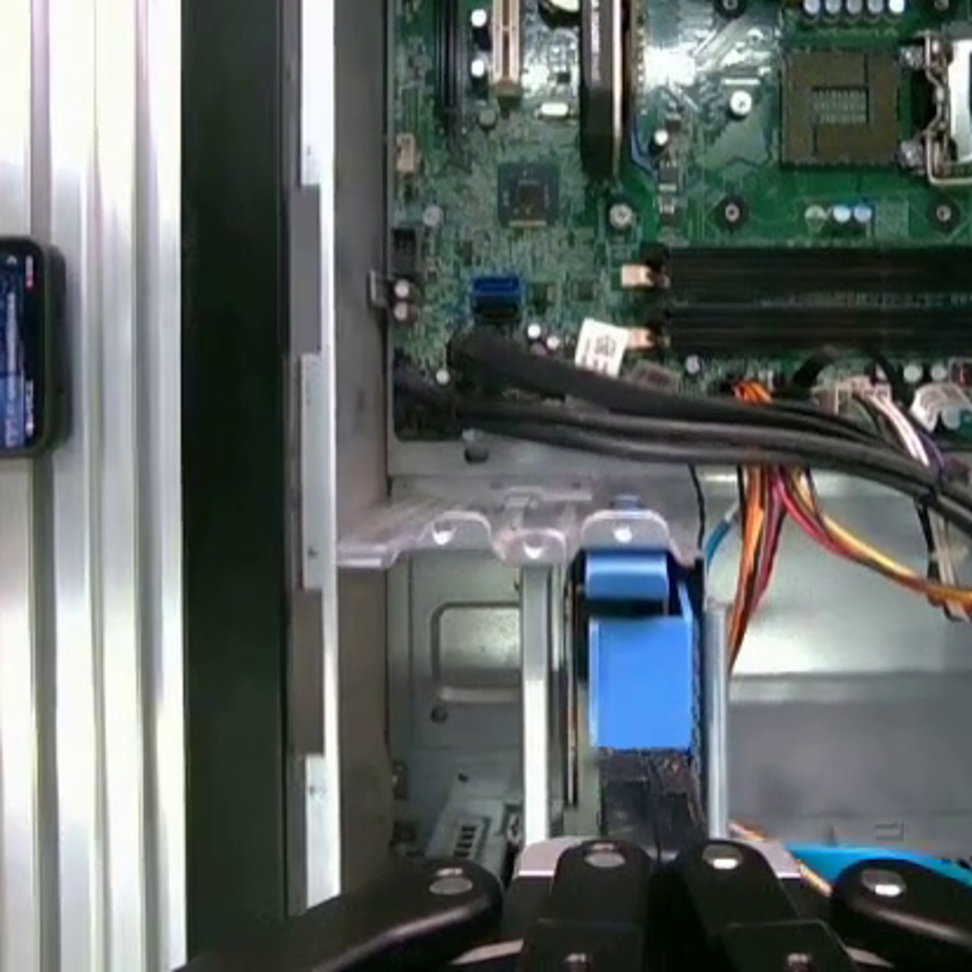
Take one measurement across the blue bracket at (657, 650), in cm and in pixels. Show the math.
True size ≈ 2.2 cm
Opposite edges: (590, 650), (698, 650)
Size in the image = 698 − 590 = 108 px
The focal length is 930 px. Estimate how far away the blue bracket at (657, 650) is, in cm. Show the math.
Distance from the camera = focal length × true size ÷ size in the image = 930 × 2.2 ÷ 108 = 18.9 cm
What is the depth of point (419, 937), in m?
0.095
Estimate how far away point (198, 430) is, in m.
0.169
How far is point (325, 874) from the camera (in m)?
0.176
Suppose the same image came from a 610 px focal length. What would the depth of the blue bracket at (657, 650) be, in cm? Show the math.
Distance from the camera = focal length × true size ÷ size in the image = 610 × 2.2 ÷ 108 = 12.4 cm
